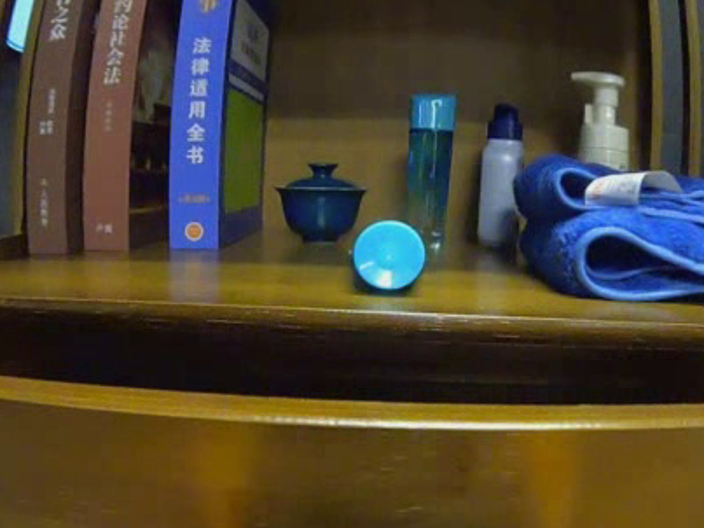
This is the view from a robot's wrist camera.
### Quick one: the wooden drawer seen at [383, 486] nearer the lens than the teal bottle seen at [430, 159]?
yes

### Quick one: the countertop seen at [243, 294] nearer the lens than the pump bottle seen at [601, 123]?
yes

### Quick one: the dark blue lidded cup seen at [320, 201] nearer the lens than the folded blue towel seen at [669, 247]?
no

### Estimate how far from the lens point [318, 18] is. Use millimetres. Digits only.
535

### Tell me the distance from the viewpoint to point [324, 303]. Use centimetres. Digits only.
22.9

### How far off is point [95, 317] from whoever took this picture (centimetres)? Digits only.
21.9

